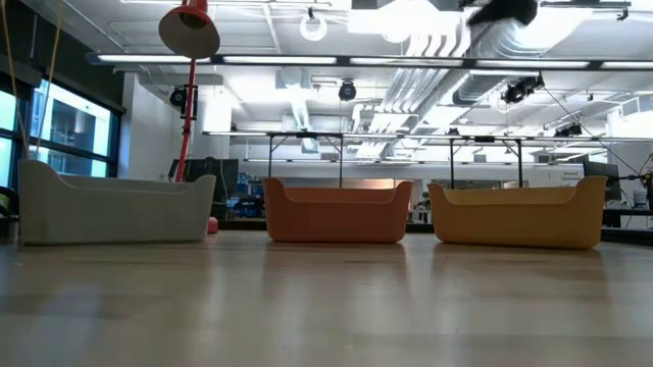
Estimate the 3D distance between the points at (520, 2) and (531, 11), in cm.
2.6
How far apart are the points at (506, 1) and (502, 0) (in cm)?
0.6
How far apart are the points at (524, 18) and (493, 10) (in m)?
0.056
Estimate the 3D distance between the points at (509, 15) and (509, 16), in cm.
0.2
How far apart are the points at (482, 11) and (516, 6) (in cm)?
4.7
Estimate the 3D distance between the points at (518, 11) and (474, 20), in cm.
6.1
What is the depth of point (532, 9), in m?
0.507
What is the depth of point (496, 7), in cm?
50.9
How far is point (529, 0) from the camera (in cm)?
51.0
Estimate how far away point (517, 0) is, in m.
0.501
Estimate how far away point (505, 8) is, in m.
0.503
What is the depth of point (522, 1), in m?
0.524
